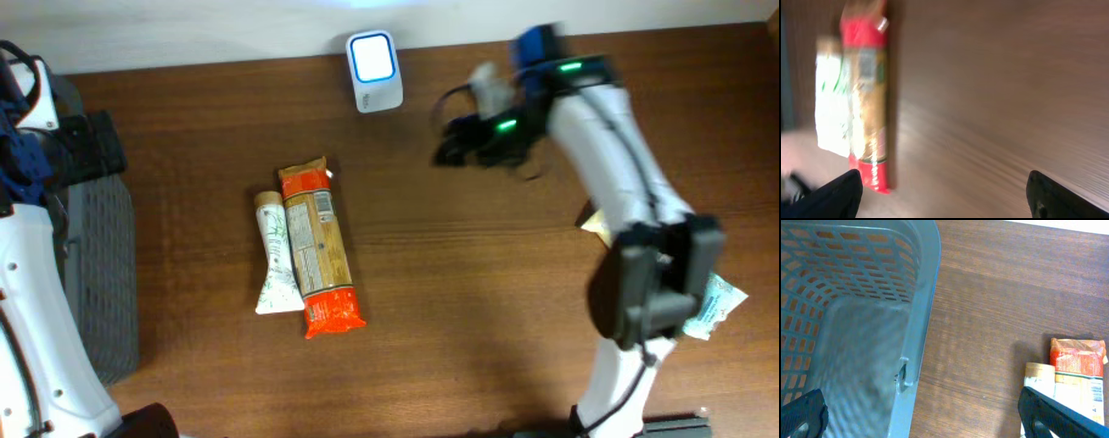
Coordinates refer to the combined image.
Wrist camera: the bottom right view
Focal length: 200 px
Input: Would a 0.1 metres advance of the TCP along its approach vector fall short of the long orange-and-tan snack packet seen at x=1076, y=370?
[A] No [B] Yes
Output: [B] Yes
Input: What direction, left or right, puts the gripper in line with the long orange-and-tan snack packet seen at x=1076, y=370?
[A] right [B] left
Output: [A] right
